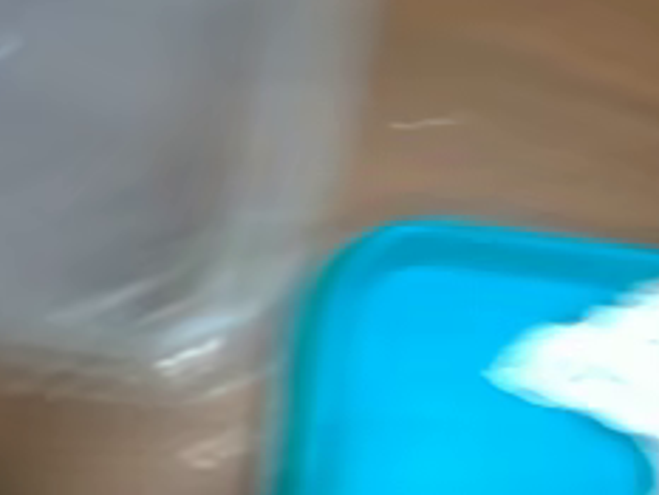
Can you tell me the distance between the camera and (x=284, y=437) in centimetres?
31.6

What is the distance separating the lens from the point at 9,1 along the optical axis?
0.333 metres

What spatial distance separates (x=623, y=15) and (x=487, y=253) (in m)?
0.127

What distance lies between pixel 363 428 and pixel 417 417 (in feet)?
0.065

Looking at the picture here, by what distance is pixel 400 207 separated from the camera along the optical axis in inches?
13.45

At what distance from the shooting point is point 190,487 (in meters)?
0.308

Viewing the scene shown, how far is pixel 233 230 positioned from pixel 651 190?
169 mm

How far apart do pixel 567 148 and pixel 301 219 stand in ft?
0.367

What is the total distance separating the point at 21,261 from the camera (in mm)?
314

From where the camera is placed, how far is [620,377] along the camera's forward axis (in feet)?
1.093

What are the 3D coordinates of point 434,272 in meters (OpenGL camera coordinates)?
(0.039, -0.009, -0.338)

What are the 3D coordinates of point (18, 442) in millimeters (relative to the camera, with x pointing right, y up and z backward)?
(-94, -61, -303)

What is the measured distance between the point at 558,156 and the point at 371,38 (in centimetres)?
8.6

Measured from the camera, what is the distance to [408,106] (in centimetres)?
35.2

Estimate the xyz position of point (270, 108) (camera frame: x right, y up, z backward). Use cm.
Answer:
(-1.9, 4.9, -33.9)

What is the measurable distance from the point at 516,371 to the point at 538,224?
5.8cm

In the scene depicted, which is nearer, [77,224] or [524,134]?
[77,224]

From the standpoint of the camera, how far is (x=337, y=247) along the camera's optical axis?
1.089 ft

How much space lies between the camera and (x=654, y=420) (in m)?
0.329
